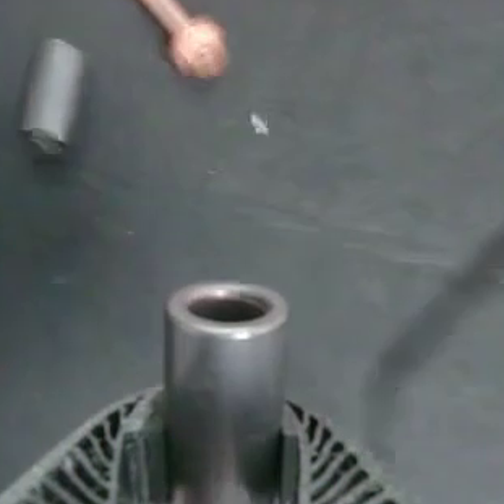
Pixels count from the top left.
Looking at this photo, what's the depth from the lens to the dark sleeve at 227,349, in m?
Maybe 0.11 m.

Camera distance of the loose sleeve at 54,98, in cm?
26 cm.

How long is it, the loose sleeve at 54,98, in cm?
around 4 cm

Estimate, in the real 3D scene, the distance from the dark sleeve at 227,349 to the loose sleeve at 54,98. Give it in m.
Roughly 0.18 m.

